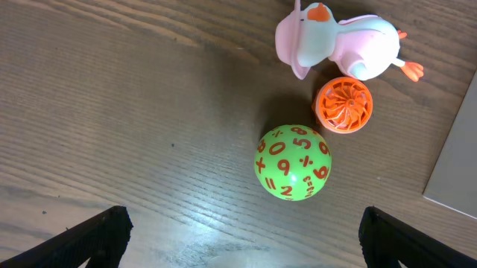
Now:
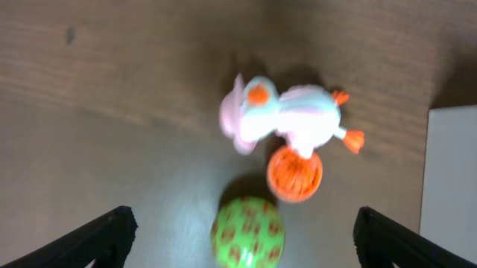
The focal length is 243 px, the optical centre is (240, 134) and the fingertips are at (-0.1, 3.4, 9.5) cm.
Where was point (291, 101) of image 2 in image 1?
[352, 25]
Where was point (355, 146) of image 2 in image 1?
[413, 77]
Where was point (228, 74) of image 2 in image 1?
[283, 4]
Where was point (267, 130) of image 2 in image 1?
[324, 52]
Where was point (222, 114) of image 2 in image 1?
[277, 35]
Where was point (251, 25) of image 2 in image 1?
out of view
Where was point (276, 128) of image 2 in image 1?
[332, 51]
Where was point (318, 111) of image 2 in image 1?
[381, 35]
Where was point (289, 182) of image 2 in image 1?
[338, 113]
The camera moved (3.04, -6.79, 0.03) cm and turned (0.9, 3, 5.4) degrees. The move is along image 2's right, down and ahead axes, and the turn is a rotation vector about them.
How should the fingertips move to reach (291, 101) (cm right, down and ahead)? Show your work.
In image 1: (352, 25)
Lens distortion: small
Without the rotation = (352, 25) rotated by (-0.9, -3, -5.4) degrees = (326, 23)
Parallax in y = 23 - 101 = -78 px
Pixels from centre = 23 - 134 = -111 px
Depth = (focal length * move down - pixels from centre * move ahead) / parallax = (243 * (-6.79) - (-111) * 0.03) / (-78) = (-1649.97 - (-3.33)) / (-78) = -1646.64 / (-78) = 21.1 cm
Right of the camera = (x - centre x) * depth / focal length = (291 - 240) * 21.1 / 243 = 4.4 cm
Down from the camera = (y - centre y) * depth / focal length = (101 - 134) * 21.1 / 243 = -2.9 cm
From the fingertips = (right, down, depth) - fingertips = (4.4, -2.9, 21.1) - (-0.1, 3.4, 9.5) = (4.5, -6.3, 11.6) cm
Between the fingers? no
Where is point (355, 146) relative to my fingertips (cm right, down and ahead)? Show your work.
In image 1: (413, 77)
Lens distortion: small
Without the rotation = (413, 77) rotated by (-0.9, -3, -5.4) degrees = (388, 68)
Parallax in y = 68 - 146 = -78 px
Pixels from centre = 68 - 134 = -66 px
Depth = (focal length * move down - pixels from centre * move ahead) / parallax = (243 * (-6.79) - (-66) * 0.03) / (-78) = (-1649.97 - (-1.98)) / (-78) = -1647.99 / (-78) = 21.1 cm
Right of the camera = (x - centre x) * depth / focal length = (355 - 240) * 21.1 / 243 = 10.0 cm
Down from the camera = (y - centre y) * depth / focal length = (146 - 134) * 21.1 / 243 = 1.0 cm
From the fingertips = (right, down, depth) - fingertips = (10.0, 1.0, 21.1) - (-0.1, 3.4, 9.5) = (10.1, -2.4, 11.6) cm
Between the fingers? no
